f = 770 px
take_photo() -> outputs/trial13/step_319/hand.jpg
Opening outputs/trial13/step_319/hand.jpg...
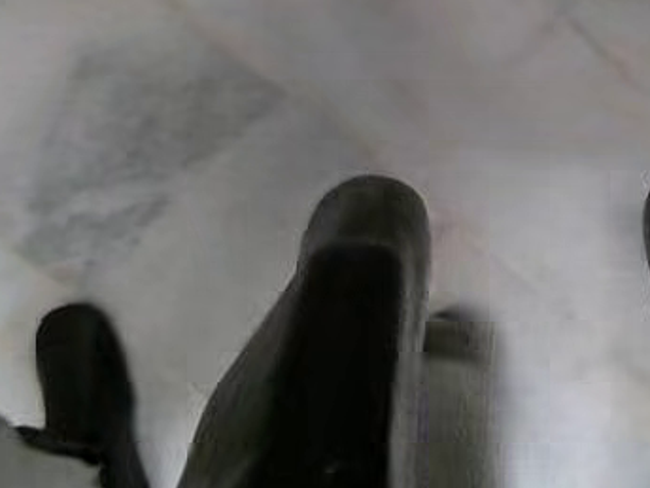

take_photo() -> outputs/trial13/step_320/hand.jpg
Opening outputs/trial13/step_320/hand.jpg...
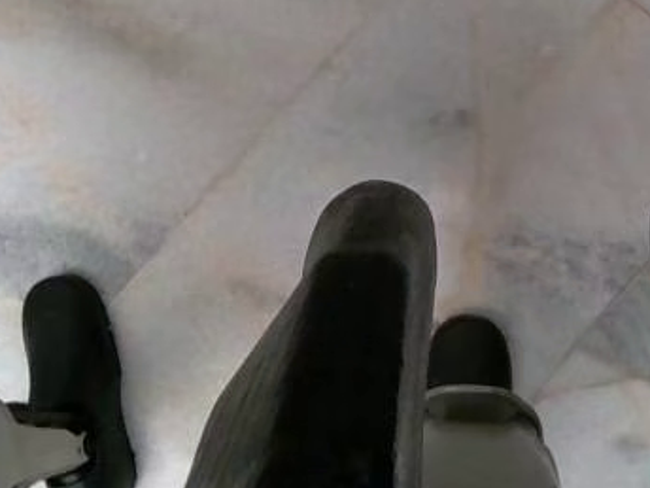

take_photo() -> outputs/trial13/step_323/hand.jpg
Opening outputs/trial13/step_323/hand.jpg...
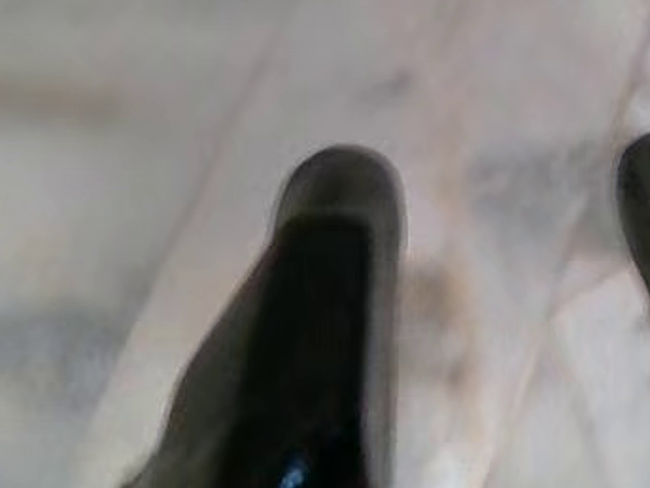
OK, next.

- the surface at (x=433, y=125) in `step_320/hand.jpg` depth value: 62.9 cm
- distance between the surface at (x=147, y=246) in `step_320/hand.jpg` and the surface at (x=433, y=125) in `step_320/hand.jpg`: 26.1 cm
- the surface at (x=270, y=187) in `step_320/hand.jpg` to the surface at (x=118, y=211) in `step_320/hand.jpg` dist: 13.2 cm
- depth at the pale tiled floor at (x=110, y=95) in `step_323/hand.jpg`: 67.8 cm
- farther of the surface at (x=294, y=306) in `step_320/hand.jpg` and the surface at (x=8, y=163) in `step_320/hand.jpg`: the surface at (x=8, y=163) in `step_320/hand.jpg`
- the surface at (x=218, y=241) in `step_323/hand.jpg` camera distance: 66.0 cm
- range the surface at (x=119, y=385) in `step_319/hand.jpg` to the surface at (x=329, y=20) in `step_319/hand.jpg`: 35.0 cm
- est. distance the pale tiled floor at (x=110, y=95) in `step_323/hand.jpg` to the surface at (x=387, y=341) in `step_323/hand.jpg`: 65.1 cm
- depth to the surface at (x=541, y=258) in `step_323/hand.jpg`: 64.4 cm
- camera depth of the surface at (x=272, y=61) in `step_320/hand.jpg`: 64.9 cm
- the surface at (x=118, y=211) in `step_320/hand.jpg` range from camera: 67.5 cm
